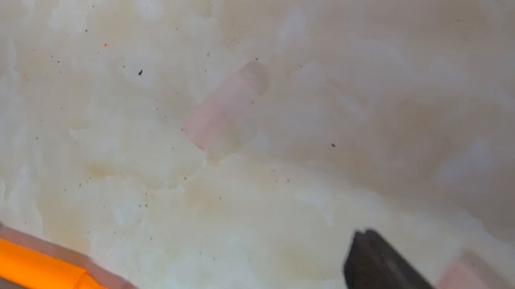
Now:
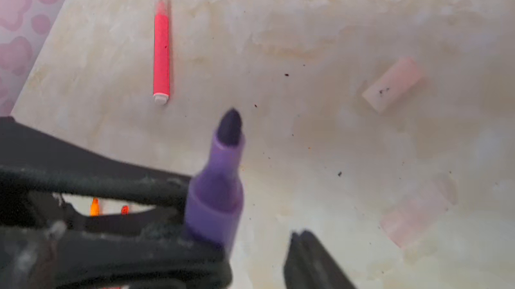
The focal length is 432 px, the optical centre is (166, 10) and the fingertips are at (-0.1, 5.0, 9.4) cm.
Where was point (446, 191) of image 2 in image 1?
[253, 81]
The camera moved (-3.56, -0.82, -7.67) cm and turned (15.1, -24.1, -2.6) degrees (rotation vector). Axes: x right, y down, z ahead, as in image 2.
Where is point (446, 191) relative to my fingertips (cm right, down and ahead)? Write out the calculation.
Match in image 1: (253, 81)
Lens distortion: small, but non-square pixels can throw off triangulation
Depth ≈ 23.2 cm
Right of the camera ≈ 15.0 cm
Down from the camera ≈ 9.1 cm
From the fingertips = (right, down, depth) − fingertips = (15.0, 9.1, 23.2) − (-0.1, 5.0, 9.4) = (15.1, 4.1, 13.8) cm
Between the fingers? no
